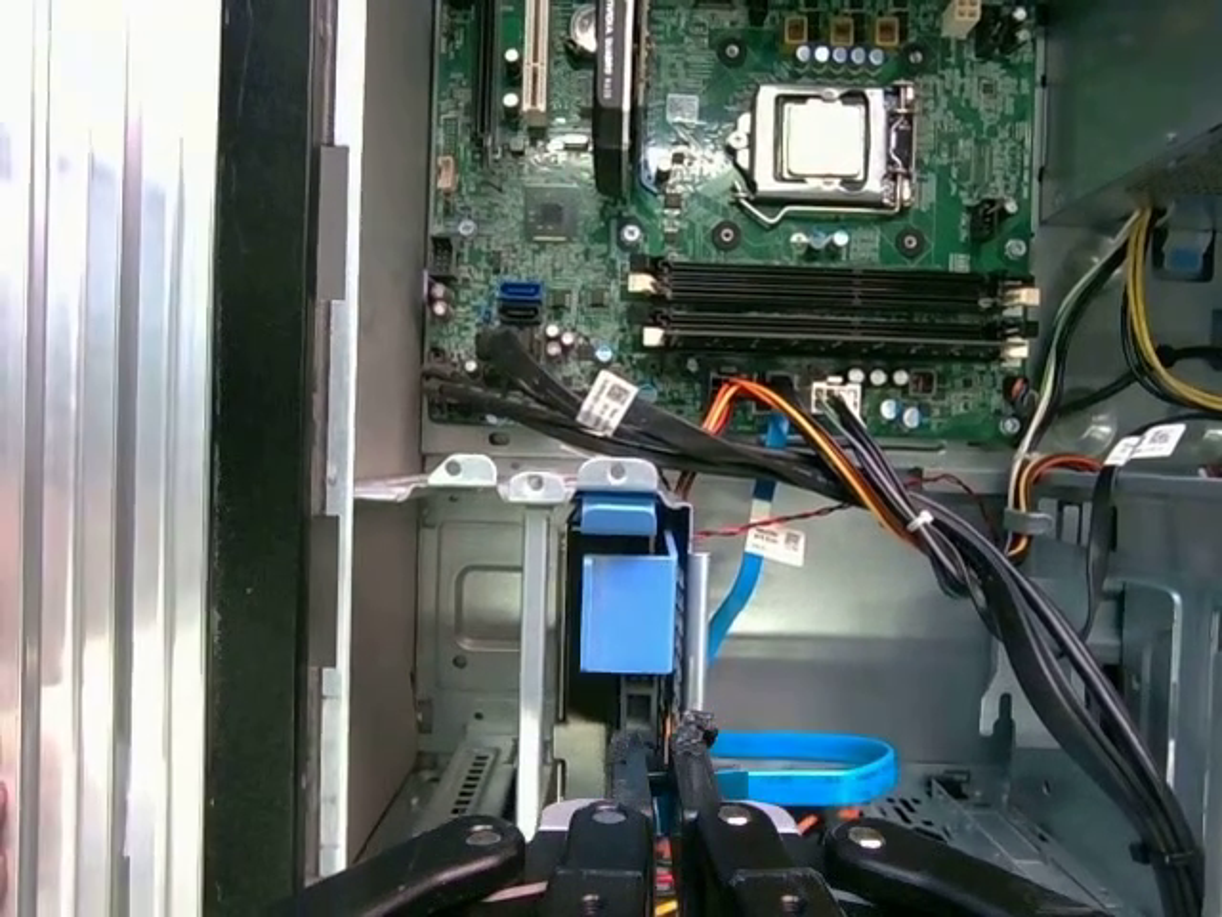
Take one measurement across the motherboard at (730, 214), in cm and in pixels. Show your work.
Physical size ≈ 24.2 cm
Endpoints: (432, 206), (1029, 223)
Size in the image = √((1029 − 432)² + (223 − 206)²) = 597 px
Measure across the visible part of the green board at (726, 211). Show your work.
Physical size ≈ 24.2 cm
Endpoints: (432, 200), (1029, 224)
Size in the image = √((1029 − 432)² + (224 − 200)²) = 597 px
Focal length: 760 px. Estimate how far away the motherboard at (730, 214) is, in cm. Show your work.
Depth = focal length × physical size ÷ size in the image = 760 × 24.2 ÷ 597 = 30.8 cm
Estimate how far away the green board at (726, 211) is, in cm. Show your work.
Depth = focal length × physical size ÷ size in the image = 760 × 24.2 ÷ 597 = 30.8 cm
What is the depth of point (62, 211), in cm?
32.2
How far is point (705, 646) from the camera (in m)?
0.18
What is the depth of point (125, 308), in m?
0.32
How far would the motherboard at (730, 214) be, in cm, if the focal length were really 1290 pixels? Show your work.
Depth = focal length × physical size ÷ size in the image = 1290 × 24.2 ÷ 597 = 52.3 cm
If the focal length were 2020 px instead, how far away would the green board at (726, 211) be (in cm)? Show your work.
Depth = focal length × physical size ÷ size in the image = 2020 × 24.2 ÷ 597 = 81.9 cm
